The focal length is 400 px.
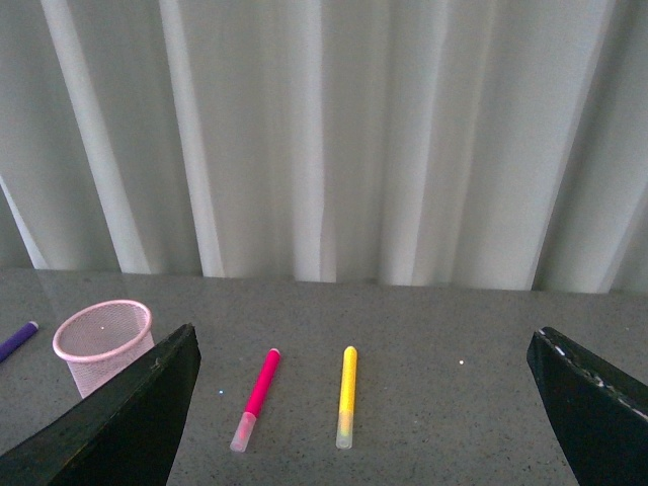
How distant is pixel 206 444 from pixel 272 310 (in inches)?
8.90

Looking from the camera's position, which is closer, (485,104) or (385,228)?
(485,104)

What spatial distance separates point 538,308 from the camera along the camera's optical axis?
0.59 m

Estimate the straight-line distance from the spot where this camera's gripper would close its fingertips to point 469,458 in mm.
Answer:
361

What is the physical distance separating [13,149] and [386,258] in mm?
597

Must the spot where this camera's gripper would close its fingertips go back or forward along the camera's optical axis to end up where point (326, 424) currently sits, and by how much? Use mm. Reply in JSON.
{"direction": "forward", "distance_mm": 318}

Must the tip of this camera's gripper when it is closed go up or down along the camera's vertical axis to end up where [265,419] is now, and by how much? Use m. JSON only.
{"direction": "down", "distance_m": 0.159}

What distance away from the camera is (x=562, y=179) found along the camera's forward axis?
1.775 feet

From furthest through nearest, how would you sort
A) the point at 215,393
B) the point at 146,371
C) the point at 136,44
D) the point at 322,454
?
the point at 136,44, the point at 215,393, the point at 322,454, the point at 146,371

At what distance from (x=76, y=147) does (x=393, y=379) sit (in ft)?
1.93

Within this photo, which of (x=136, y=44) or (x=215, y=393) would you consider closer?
(x=215, y=393)

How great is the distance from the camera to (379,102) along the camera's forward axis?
0.56m

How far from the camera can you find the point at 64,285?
0.65 m

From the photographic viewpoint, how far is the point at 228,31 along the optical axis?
0.51 metres

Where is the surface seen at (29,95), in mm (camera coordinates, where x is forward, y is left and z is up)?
(585, 432, 224)

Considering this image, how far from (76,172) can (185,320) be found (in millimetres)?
321

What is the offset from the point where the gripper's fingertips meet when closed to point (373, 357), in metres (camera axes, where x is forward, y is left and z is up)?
(0.404, -0.053, -0.115)

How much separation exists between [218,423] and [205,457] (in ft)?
0.12

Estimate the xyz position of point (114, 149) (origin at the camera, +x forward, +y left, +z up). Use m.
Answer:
(0.568, 0.297, 0.140)

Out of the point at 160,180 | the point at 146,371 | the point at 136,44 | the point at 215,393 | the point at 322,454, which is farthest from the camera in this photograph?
the point at 160,180

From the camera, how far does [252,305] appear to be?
60.5 centimetres

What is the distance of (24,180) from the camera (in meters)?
0.62

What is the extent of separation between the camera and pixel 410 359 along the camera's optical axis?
0.50m

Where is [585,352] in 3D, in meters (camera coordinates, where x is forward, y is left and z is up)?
(0.086, -0.056, -0.023)

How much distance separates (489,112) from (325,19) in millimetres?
249

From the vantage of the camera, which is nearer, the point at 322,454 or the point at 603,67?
the point at 322,454

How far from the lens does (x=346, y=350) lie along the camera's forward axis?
0.50 m
